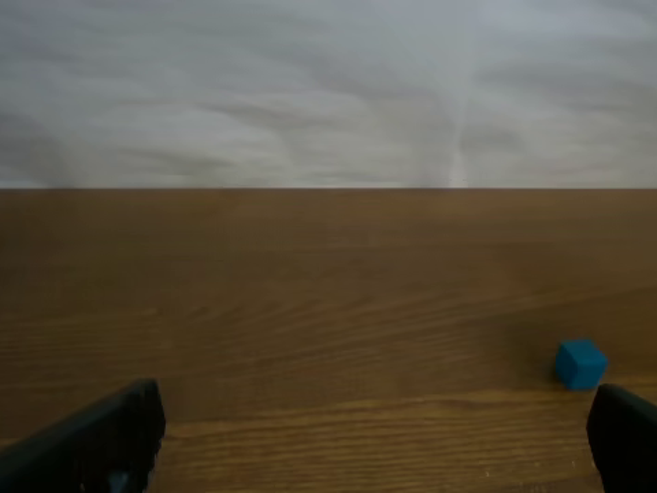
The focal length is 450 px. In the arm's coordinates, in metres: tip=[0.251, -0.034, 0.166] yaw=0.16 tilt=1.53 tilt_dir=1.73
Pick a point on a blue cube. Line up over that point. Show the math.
Blue cube: at (579, 363)
Where the gripper would land: below the picture
Error right in the picture ≈ 0.157 m
Error up in the picture ≈ 0.193 m
Picture right, in the arm's axes = (cos(yaw), sin(yaw)) = (cos(0.16), sin(0.16)) = (0.987, 0.159)
Picture up, in the arm's axes = (-sin(yaw), cos(yaw)) = (-0.159, 0.987)
Move = error right · picture right + error up · picture up = 0.157 · (0.987, 0.159) + 0.193 · (-0.159, 0.987) = (0.124, 0.215) m
Target = tip + move = (0.251, -0.034) + (0.124, 0.215) = (0.375, 0.181) m
Distance to move = √(0.124² + 0.215²) = 0.248 m
Lined up already (within 0.02 m)? 0.248 ≥ 0.02, so no
